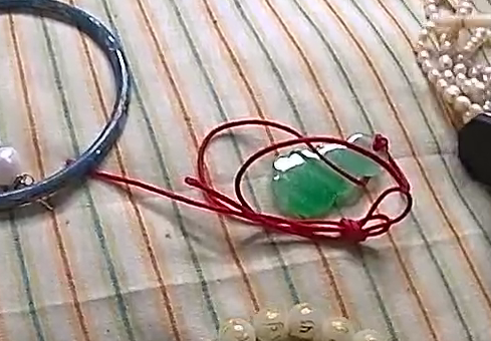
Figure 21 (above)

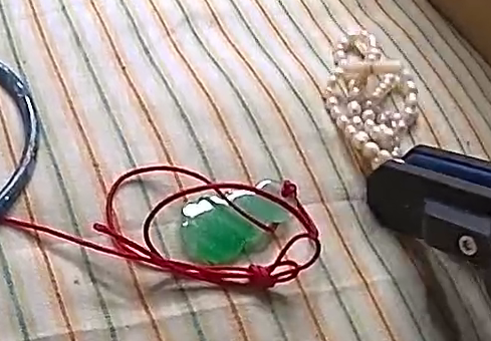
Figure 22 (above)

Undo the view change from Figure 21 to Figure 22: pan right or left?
left
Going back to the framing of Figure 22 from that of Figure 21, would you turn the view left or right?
right
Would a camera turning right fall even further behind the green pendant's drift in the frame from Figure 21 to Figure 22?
yes
